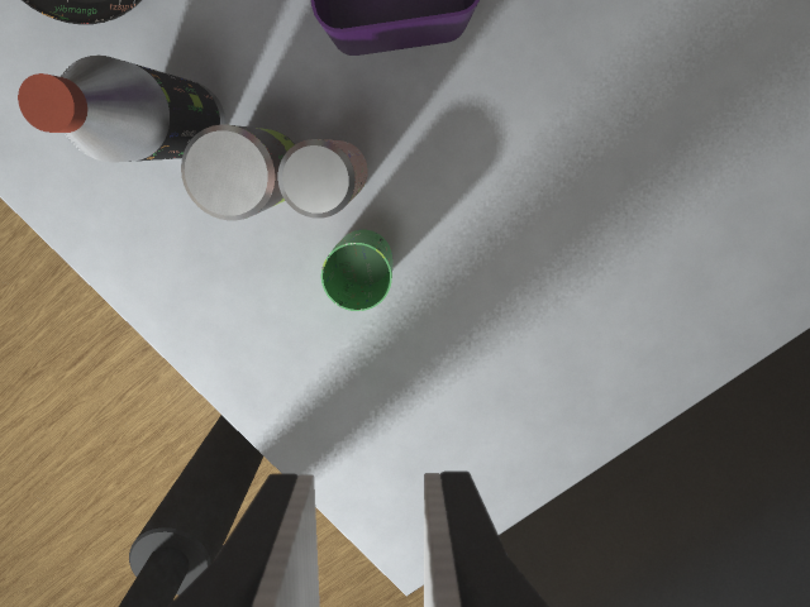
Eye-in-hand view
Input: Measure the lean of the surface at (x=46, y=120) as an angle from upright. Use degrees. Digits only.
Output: 90
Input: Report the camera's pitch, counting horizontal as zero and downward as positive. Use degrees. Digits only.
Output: 74
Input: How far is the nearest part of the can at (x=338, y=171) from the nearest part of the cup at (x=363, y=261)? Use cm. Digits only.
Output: 2.8
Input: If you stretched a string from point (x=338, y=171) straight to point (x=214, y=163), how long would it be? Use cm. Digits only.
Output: 8.8
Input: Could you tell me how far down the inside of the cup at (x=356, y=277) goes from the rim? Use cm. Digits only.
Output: 7.6
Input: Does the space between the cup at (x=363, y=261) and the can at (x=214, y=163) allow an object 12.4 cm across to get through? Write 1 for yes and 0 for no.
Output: 0
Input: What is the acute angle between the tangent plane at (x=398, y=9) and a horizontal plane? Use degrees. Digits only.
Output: 0
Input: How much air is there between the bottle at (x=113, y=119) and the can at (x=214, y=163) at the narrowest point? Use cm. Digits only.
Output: 1.4
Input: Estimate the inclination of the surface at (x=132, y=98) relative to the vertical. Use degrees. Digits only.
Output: 26
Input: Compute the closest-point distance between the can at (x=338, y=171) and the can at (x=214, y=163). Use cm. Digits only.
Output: 0.5
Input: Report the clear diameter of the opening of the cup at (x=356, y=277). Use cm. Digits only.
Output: 5.5
